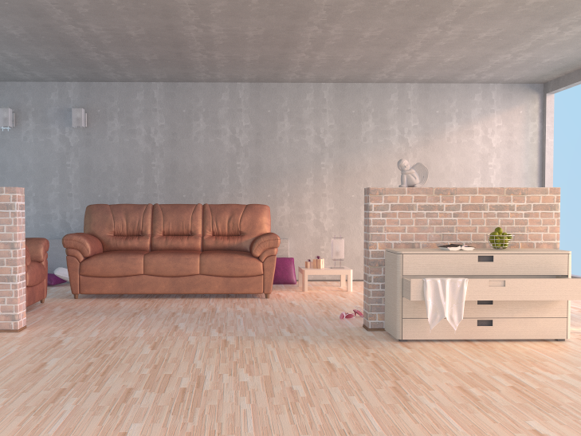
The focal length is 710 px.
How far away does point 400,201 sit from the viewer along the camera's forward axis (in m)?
5.24

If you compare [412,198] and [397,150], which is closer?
[412,198]

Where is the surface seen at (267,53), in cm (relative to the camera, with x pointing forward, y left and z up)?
(719, 24, 166)

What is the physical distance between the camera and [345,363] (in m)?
4.12

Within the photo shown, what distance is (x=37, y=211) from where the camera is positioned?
28.2 ft

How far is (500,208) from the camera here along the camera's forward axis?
530 cm

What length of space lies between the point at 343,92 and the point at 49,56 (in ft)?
11.7

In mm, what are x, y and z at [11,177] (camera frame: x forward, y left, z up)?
(8553, 3444, 504)

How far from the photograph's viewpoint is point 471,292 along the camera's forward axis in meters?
4.61

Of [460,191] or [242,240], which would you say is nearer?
[460,191]

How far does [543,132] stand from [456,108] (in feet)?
3.72

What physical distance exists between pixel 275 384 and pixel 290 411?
1.60ft

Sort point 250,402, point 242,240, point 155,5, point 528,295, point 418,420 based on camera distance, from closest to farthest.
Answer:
point 418,420
point 250,402
point 528,295
point 155,5
point 242,240

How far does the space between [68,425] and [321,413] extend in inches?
42.4

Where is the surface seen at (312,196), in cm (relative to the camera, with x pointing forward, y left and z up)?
(886, -27, 27)

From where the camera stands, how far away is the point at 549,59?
763cm

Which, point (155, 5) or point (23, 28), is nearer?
point (155, 5)

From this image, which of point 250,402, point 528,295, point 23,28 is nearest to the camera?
point 250,402

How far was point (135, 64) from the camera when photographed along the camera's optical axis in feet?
25.1

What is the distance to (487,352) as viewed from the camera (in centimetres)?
447

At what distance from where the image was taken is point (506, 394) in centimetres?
345

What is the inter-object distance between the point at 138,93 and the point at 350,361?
556cm

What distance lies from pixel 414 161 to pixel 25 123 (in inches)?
190
